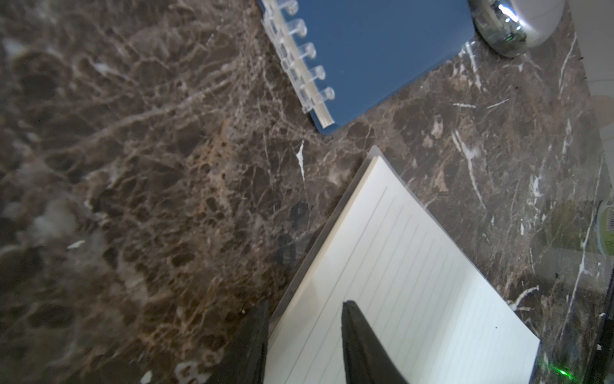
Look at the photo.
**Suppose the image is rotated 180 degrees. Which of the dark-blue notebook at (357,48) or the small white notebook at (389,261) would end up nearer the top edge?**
The small white notebook.

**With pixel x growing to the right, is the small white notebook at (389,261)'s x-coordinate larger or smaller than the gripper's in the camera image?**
Larger.

